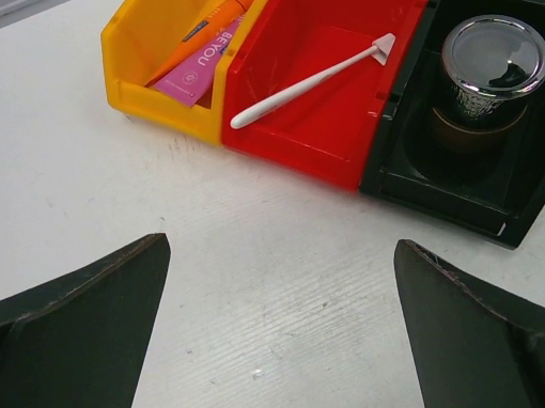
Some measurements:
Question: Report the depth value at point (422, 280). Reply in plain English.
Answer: Somewhere near 11.6 cm.

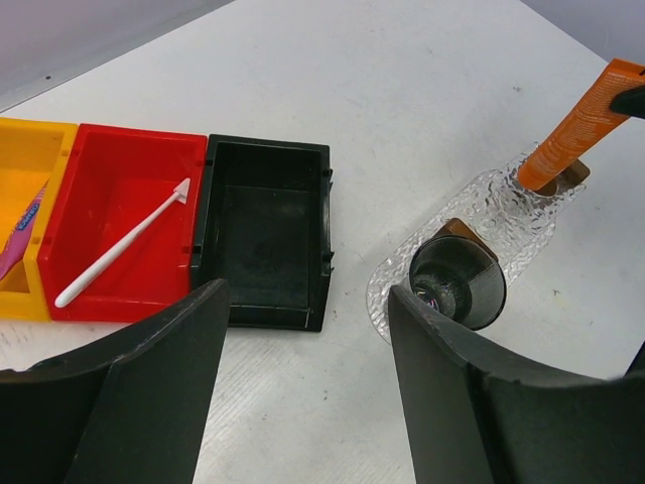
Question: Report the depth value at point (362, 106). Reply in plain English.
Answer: Somewhere near 53.1 cm.

